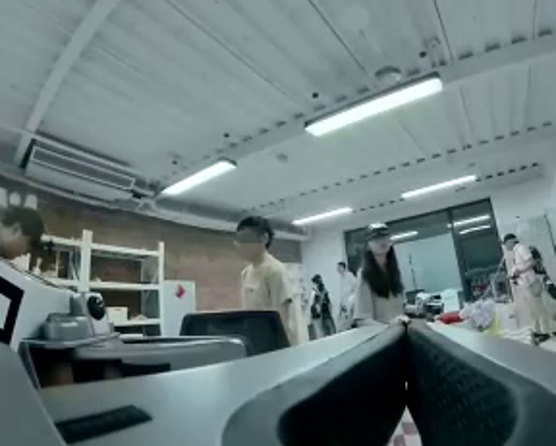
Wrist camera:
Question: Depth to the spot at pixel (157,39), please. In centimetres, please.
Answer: 202.8cm

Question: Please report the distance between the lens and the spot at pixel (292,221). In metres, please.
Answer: 5.514m

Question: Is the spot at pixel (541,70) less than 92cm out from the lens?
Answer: No

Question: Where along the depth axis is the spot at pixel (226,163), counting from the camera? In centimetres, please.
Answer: 317.9cm

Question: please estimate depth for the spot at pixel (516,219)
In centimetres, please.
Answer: 372.4cm

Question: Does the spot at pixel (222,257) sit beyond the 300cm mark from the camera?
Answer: Yes

